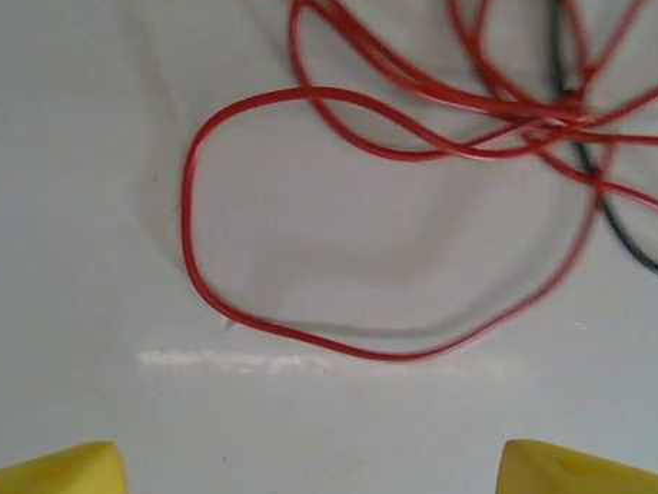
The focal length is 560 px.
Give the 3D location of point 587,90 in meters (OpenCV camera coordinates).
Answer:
(0.081, -0.049, 0.182)

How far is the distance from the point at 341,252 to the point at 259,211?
0.097 ft

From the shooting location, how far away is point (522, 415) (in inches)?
8.32

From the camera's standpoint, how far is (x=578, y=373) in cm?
21.1

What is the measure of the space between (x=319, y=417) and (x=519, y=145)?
0.113m

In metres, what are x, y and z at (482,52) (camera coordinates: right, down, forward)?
(0.046, -0.058, 0.172)

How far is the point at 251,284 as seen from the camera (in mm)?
179

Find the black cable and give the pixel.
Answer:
(644,255)

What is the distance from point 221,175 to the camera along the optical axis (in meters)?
0.168

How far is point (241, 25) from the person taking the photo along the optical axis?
15.9 centimetres

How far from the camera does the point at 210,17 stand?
15.7 cm

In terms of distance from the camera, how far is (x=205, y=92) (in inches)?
6.36

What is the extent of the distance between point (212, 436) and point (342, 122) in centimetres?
11.3

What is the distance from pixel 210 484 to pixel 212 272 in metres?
0.079

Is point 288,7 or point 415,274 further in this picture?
point 415,274

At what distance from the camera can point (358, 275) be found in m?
0.185
